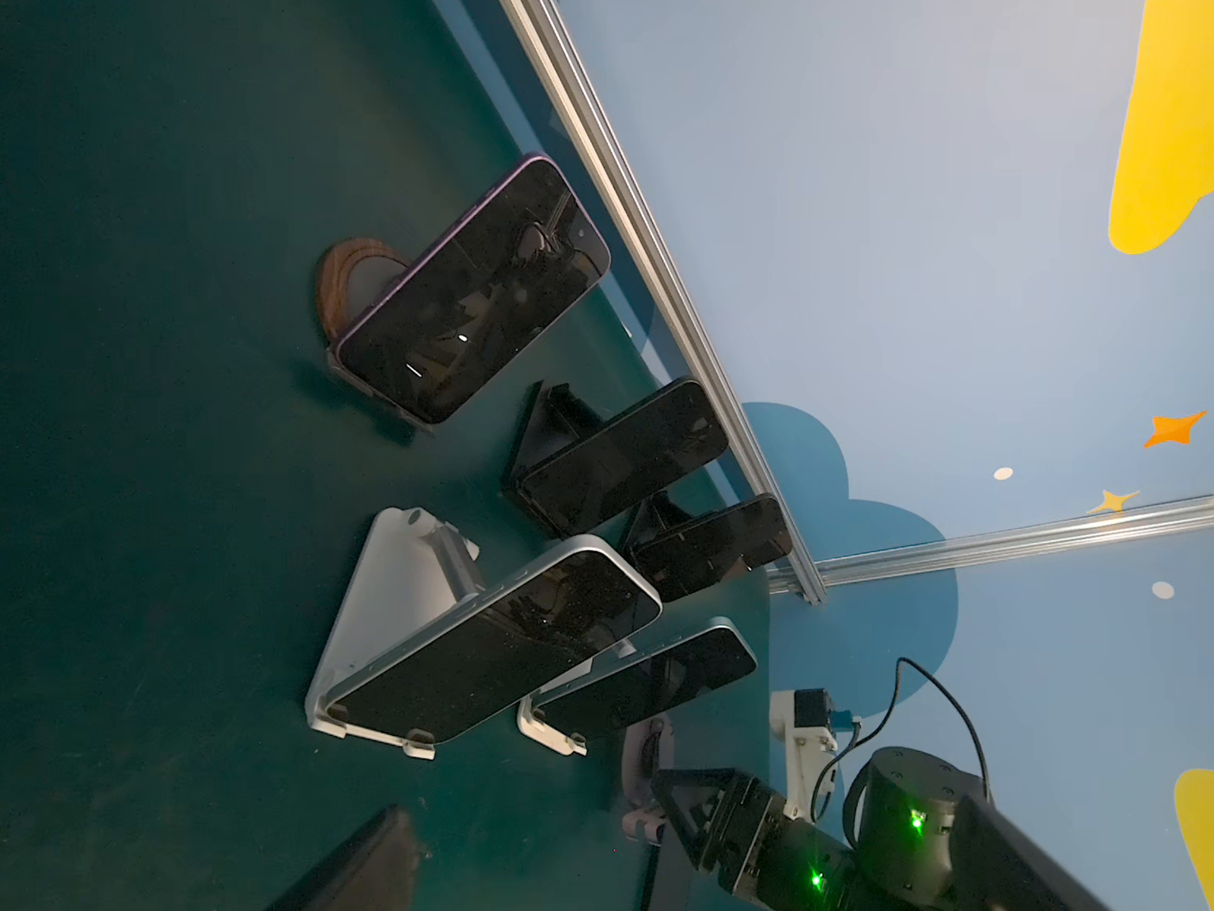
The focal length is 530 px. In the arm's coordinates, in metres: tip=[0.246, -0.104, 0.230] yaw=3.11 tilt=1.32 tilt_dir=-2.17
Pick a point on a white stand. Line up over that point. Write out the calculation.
White stand: at (400, 590)
Going straight down, the gripper lands at: (99, 798)
Offset right in the image ≈ 0.082 m
Offset up in the image ≈ 0.090 m
Image right, in the arm's axes = (cos(yaw), sin(yaw)) = (cos(3.11), sin(3.11)) = (-1.000, 0.032)
Image up, in the arm's axes = (-sin(yaw), cos(yaw)) = (-0.032, -1.000)
Move = offset right × image right + offset up × image up = 0.082 × (-1.000, 0.032) + 0.090 × (-0.032, -1.000) = (-0.085, -0.087) m
New position = tip + move = (0.246, -0.104) + (-0.085, -0.087) = (0.161, -0.191) m
Distance to move = √((-0.085)² + (-0.087)²) = 0.122 m
Lined up before the move (within 0.02 m)? 0.122 ≥ 0.02, so no
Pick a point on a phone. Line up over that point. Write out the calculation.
Phone: at (511, 267)
Going straight down, the gripper lands at: (99, 798)
Offset right in the image ≈ 0.035 m
Offset up in the image ≈ 0.222 m
Image right, in the arm's axes = (cos(yaw), sin(yaw)) = (cos(3.11), sin(3.11)) = (-1.000, 0.032)
Image up, in the arm's axes = (-sin(yaw), cos(yaw)) = (-0.032, -1.000)
Move = offset right × image right + offset up × image up = 0.035 × (-1.000, 0.032) + 0.222 × (-0.032, -1.000) = (-0.042, -0.221) m
New position = tip + move = (0.246, -0.104) + (-0.042, -0.221) = (0.204, -0.325) m
Distance to move = √((-0.042)² + (-0.221)²) = 0.225 m
Lined up before the move (within 0.02 m)? 0.225 ≥ 0.02, so no
